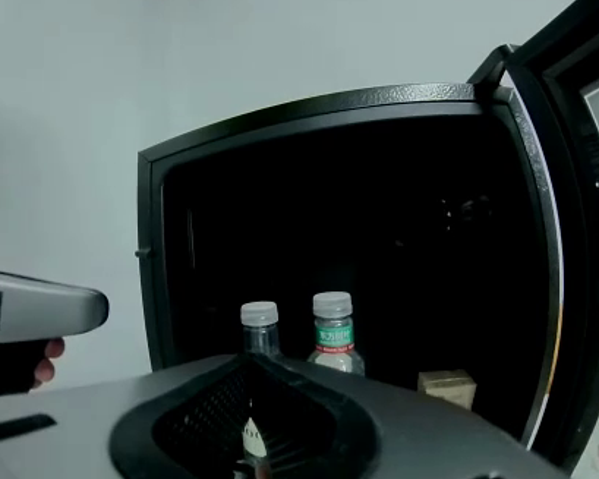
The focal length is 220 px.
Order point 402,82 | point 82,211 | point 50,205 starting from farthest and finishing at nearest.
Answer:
point 402,82
point 82,211
point 50,205

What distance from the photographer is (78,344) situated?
1.024 feet

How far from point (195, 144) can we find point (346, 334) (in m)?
0.237

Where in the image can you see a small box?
(448, 387)

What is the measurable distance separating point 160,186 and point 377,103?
8.07 inches

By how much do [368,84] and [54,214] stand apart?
81.3 centimetres

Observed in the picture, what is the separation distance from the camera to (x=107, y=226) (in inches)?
17.06

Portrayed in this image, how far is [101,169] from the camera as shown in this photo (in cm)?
42.5

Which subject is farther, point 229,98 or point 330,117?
point 229,98

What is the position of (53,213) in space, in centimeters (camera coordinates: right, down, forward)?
(-52.3, -6.6, 29.7)

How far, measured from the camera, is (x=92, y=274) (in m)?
0.380

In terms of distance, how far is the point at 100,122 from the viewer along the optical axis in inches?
16.48

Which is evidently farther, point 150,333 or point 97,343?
point 97,343

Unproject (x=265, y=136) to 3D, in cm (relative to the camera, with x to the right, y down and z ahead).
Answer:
(-2.5, -8.5, 17.3)

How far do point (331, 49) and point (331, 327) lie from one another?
0.699m

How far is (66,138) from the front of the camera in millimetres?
325

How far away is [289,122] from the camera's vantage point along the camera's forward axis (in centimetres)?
17.1

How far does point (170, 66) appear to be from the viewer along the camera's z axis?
1.833ft
